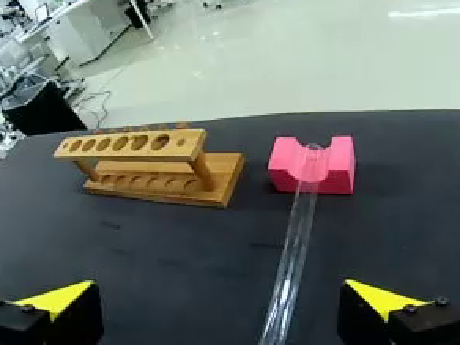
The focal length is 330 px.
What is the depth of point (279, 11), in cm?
259.6
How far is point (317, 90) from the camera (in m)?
1.739
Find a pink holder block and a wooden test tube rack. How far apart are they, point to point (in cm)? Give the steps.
Pink holder block: pixel (285, 166), depth ≈ 31.2 cm
Wooden test tube rack: pixel (205, 177), depth ≈ 35.3 cm
Gap across the image ≈ 7.9 cm
Depth gap = 35.3 - 31.2 = 4.1 cm
Straight-line distance = √(gap across the image² + depth gap²) = √(7.9² + 4.1²) = 8.9 cm
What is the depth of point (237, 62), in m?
2.240
